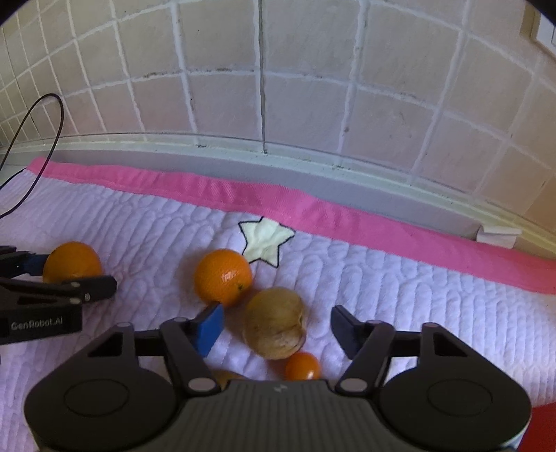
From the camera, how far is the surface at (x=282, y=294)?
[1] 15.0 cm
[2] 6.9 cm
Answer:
1
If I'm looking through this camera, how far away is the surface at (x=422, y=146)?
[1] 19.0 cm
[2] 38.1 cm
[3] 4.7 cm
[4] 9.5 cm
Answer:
1
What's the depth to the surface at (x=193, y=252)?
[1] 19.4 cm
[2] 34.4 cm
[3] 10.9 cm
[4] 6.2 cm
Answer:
1
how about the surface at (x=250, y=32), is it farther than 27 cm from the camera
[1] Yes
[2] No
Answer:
2
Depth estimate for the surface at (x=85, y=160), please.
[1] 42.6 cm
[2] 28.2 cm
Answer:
2
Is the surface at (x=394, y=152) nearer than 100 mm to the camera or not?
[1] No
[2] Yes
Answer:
1
